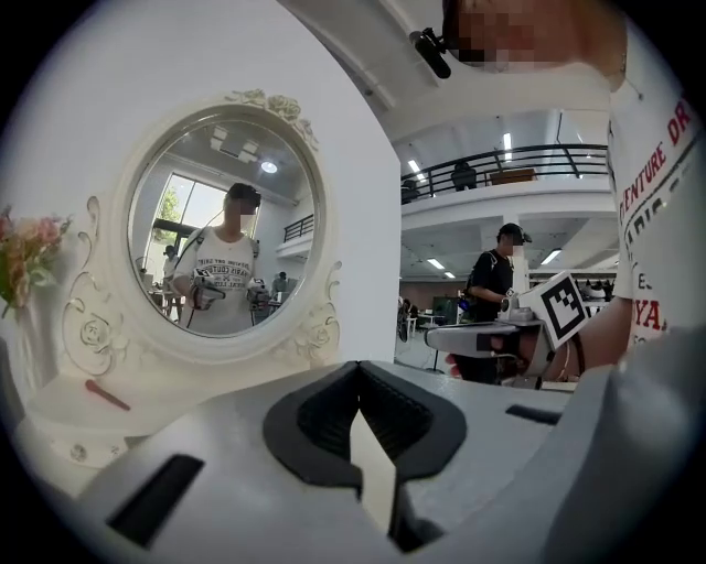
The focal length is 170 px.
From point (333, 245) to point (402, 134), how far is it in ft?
15.231

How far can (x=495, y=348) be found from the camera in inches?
5.35

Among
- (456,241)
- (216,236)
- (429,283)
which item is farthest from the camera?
(429,283)

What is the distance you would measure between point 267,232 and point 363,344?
1.709ft

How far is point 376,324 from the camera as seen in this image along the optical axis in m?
0.727

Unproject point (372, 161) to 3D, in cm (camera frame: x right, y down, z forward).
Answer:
(8.9, -58.9, 71.8)

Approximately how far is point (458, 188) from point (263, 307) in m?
3.780

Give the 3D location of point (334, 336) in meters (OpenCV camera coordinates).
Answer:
(-0.060, 0.175, 0.500)

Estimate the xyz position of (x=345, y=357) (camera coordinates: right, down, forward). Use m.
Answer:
(-0.029, 0.269, 0.549)

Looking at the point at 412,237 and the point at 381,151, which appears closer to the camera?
the point at 381,151

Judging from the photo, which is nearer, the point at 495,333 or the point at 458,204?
the point at 495,333

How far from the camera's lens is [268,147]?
0.361 m

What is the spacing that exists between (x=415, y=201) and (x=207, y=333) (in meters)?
3.663

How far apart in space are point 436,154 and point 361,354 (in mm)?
6038

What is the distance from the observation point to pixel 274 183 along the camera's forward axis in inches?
15.28

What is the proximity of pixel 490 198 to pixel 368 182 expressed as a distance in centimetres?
248.0

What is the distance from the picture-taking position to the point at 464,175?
252.4cm

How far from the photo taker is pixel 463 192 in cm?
223.1

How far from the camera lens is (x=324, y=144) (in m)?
0.461

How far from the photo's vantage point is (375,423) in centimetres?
8.3

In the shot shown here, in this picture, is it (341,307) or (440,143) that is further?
(440,143)

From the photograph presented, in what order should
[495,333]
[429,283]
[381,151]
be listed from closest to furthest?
[495,333]
[381,151]
[429,283]

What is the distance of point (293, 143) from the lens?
0.406m
